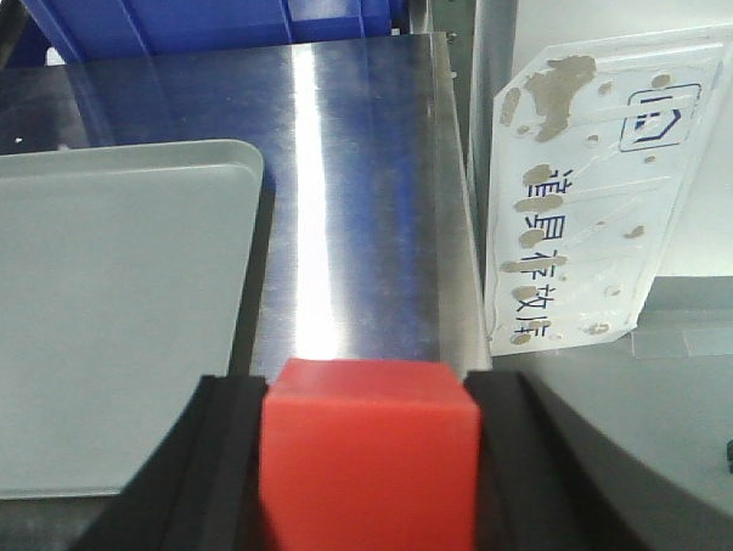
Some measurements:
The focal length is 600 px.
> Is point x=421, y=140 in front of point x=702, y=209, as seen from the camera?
yes
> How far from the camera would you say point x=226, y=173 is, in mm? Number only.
419
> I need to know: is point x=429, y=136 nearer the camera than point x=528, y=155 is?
yes
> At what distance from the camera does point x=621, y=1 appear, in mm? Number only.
701
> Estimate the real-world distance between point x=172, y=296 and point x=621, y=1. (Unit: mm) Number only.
634
